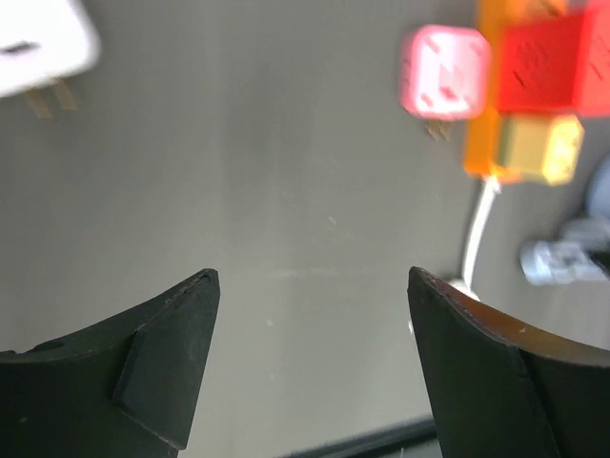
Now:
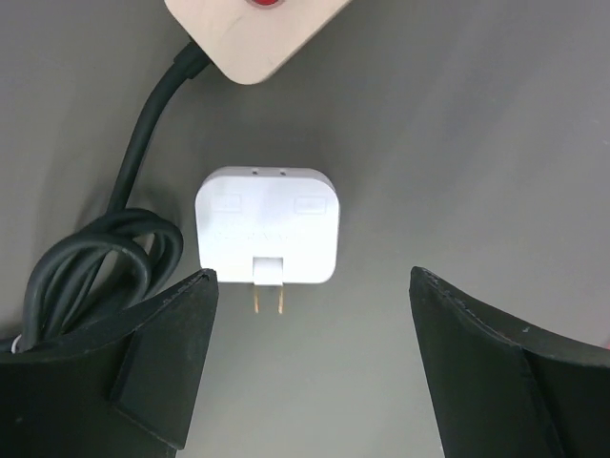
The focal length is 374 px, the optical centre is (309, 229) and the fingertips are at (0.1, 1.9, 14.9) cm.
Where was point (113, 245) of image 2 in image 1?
out of view
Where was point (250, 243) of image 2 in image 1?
out of view
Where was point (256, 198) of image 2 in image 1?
out of view
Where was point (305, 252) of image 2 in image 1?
[55, 35]
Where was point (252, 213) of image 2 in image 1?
out of view
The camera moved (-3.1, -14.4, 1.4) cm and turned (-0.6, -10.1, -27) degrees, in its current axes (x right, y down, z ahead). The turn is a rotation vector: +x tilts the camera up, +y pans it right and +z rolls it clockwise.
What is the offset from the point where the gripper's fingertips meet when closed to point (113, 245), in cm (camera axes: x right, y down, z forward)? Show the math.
Match in image 1: out of view, so can't triangulate
Depth by eye ≈ 15.2 cm
Right of the camera = (x - centre x) × depth / focal length = (113 - 309) × 15.2 / 374 = -8.0 cm
Down from the camera = (y - centre y) × depth / focal length = (245 - 229) × 15.2 / 374 = 0.7 cm
From the fingertips = (right, down, depth) - fingertips = (-8.0, 0.7, 15.2) - (0.1, 1.9, 14.9) = (-8.1, -1.2, 0.3) cm
Between the fingers? no
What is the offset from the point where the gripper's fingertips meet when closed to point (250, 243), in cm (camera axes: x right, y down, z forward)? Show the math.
Match in image 1: out of view, so can't triangulate
Depth by eye ≈ 17.2 cm
Right of the camera = (x - centre x) × depth / focal length = (250 - 309) × 17.2 / 374 = -2.7 cm
Down from the camera = (y - centre y) × depth / focal length = (243 - 229) × 17.2 / 374 = 0.6 cm
From the fingertips = (right, down, depth) - fingertips = (-2.7, 0.6, 17.2) - (0.1, 1.9, 14.9) = (-2.8, -1.3, 2.3) cm
Between the fingers? no
